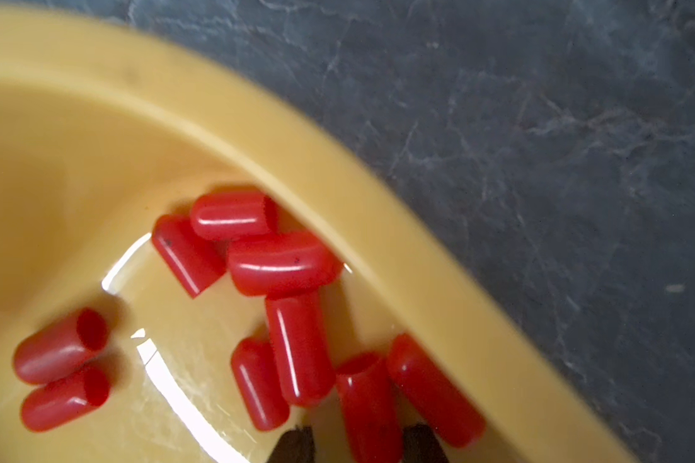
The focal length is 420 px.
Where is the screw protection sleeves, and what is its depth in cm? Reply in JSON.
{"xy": [278, 262], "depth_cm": 8.6}
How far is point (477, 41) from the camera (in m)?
0.094
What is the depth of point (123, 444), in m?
0.102
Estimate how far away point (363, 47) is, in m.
0.096
